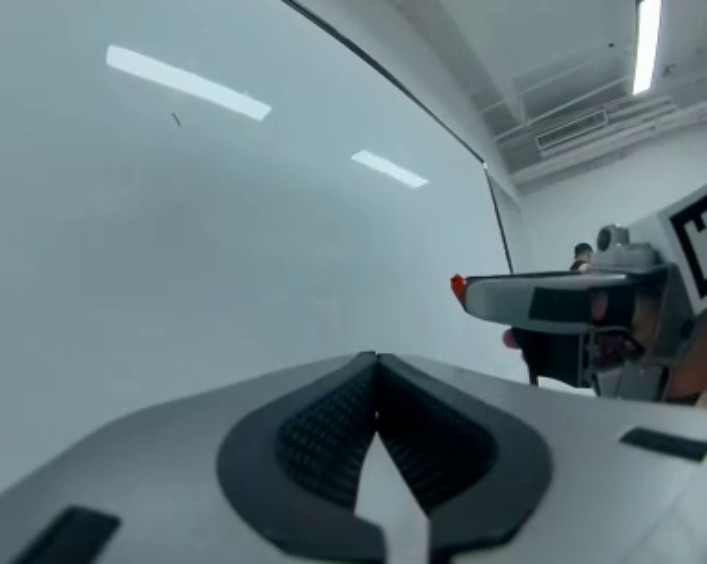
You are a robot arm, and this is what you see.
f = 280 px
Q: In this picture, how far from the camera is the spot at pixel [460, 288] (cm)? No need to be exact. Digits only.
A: 18
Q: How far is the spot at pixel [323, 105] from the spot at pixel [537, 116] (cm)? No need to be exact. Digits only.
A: 357
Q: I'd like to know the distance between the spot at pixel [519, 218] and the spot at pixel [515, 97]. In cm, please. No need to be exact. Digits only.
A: 143
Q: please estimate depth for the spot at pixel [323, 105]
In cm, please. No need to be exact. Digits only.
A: 28
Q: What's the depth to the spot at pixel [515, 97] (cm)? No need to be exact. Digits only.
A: 225
